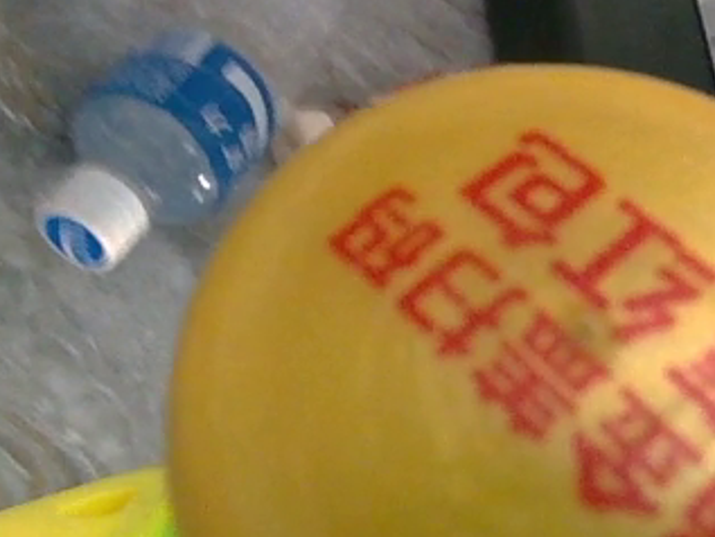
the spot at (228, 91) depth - 33.4 centimeters
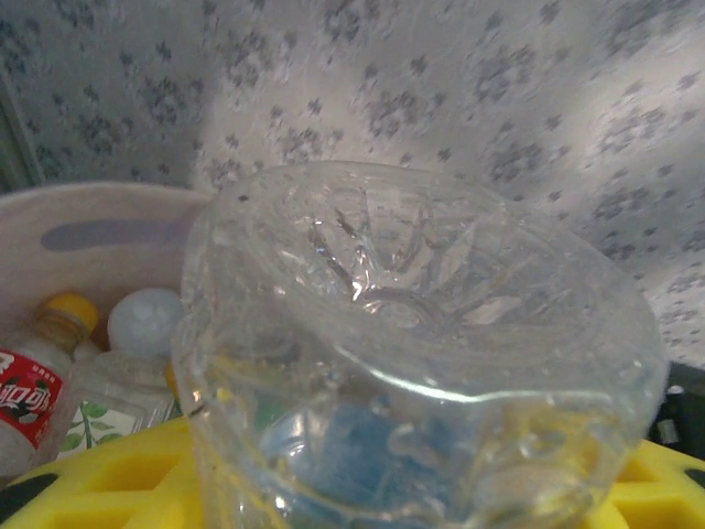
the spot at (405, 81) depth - 31.7 centimeters
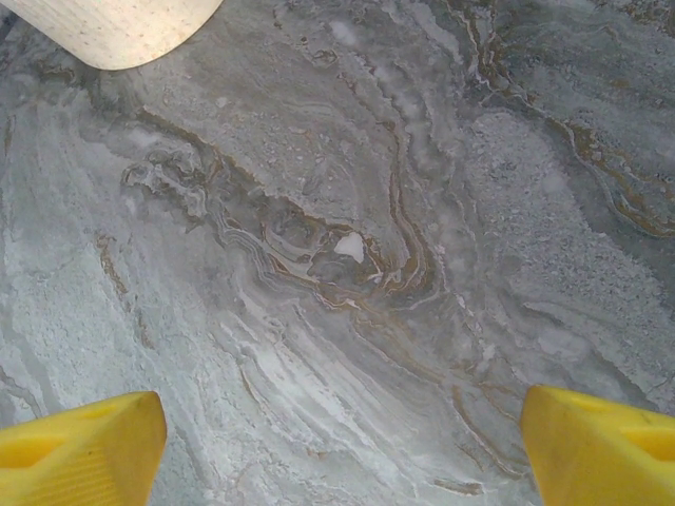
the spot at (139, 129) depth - 36.9 centimeters
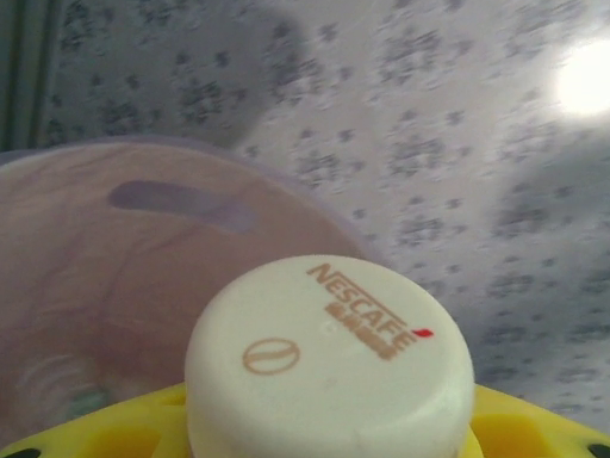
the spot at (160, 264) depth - 31.8 centimeters
